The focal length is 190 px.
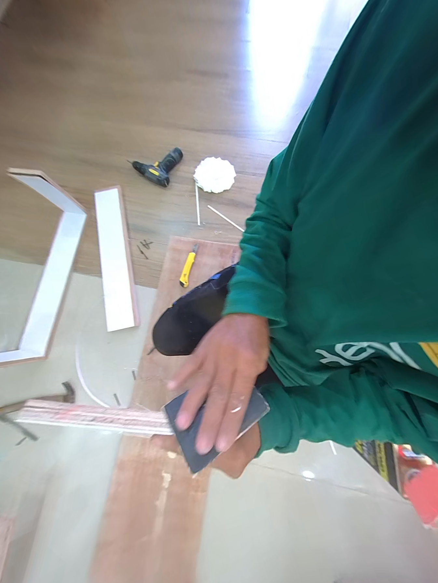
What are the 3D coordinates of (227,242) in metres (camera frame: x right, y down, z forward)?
(0.035, -0.208, 0.820)

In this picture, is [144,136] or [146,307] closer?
[146,307]

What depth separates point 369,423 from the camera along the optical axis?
0.245 metres

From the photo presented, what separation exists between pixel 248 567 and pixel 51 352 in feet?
3.374

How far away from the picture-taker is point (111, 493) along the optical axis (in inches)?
25.76

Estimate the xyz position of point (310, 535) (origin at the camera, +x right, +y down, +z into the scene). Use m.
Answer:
(0.333, 0.886, 0.699)

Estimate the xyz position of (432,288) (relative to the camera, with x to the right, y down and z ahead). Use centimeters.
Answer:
(17.9, -0.2, 16.2)

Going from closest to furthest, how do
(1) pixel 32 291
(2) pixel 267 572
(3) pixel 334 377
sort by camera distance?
(3) pixel 334 377 < (2) pixel 267 572 < (1) pixel 32 291

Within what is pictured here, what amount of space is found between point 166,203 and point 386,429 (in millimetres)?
963

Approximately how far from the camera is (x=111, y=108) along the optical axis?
0.884 m

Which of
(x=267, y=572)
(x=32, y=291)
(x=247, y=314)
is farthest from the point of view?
(x=32, y=291)

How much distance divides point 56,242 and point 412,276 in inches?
41.57

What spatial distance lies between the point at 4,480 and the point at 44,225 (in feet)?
3.279

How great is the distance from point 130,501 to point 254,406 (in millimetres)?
796

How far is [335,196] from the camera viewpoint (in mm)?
205

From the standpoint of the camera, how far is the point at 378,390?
257 mm

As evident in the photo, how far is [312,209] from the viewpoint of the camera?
0.791 feet

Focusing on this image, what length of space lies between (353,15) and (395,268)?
1943 millimetres

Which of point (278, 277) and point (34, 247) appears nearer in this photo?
point (278, 277)

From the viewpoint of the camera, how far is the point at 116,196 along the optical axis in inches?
34.08

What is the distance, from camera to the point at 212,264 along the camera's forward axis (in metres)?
0.791

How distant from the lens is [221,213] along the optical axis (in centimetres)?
85.5

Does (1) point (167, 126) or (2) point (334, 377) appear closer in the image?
(2) point (334, 377)
